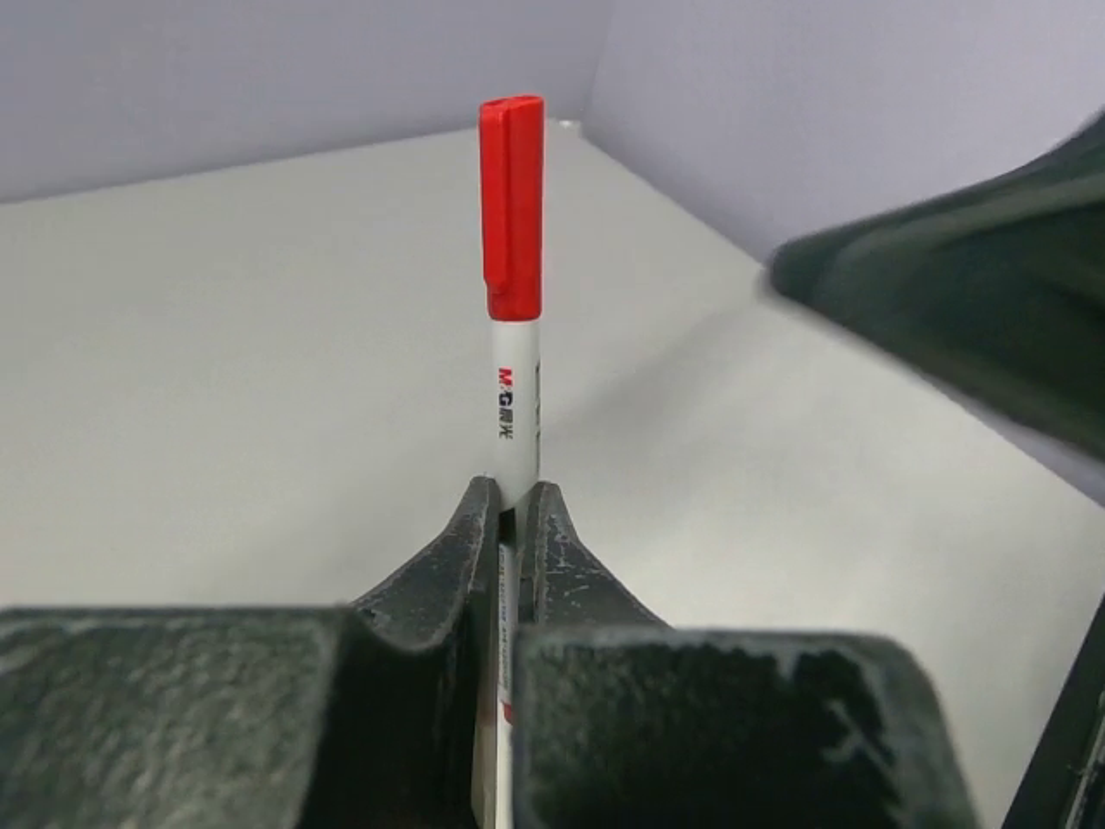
<question>I'd like the real length of the red cap, please. No need to be exact. Tell me briefly.</question>
<answer>Roughly 0.04 m.</answer>
<question>The red cap width? No need to be exact. Tell me briefly.</question>
<answer>Maybe 0.01 m.</answer>
